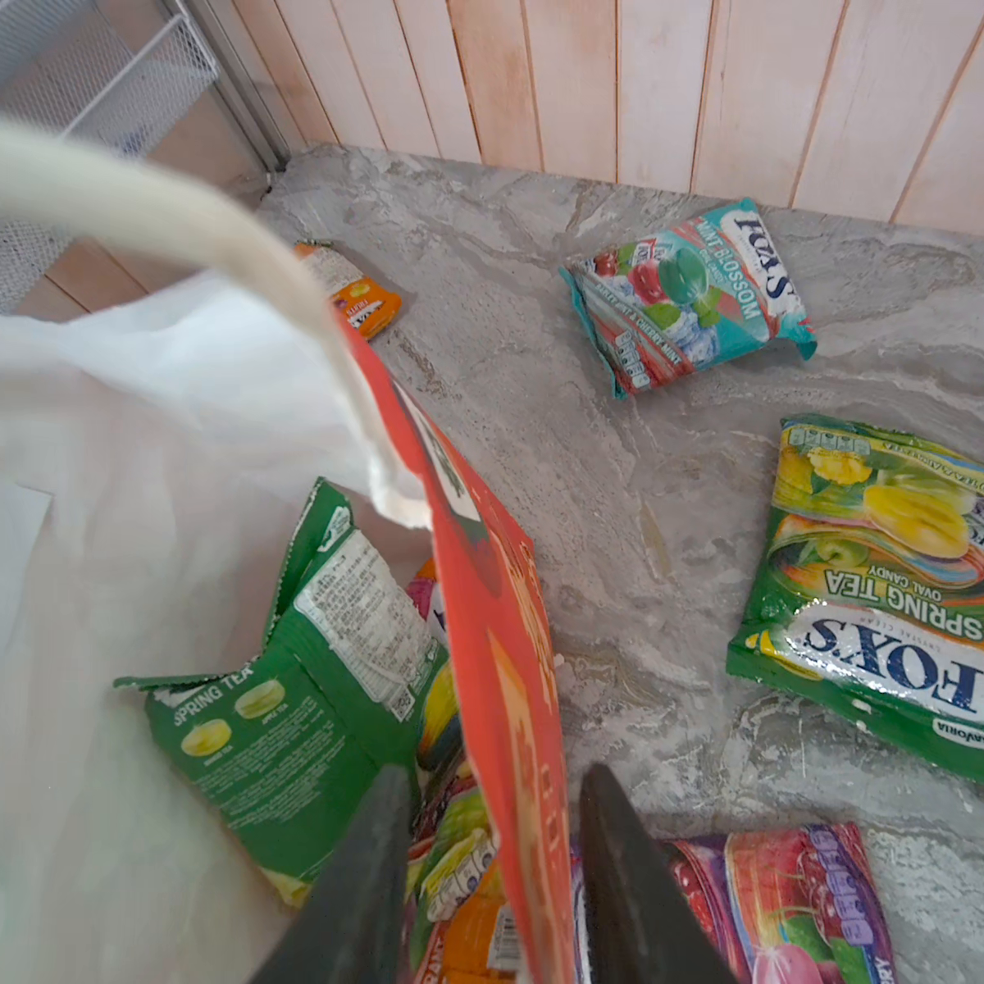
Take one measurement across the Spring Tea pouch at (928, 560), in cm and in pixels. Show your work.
True span ≈ 15.6 cm
Edges: (886, 739), (955, 452)
Apparent span = √((955 - 886)² + (739 - 452)²) = 295 px
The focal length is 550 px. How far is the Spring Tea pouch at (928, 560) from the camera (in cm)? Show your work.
Depth = focal length · true span / apparent span = 550 · 15.6 / 295 = 29.1 cm
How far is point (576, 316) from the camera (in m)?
0.438
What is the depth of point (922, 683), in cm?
26.3
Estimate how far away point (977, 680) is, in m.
0.258
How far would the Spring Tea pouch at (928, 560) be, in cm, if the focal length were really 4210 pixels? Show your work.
Depth = focal length · true span / apparent span = 4210 · 15.6 / 295 = 222.6 cm
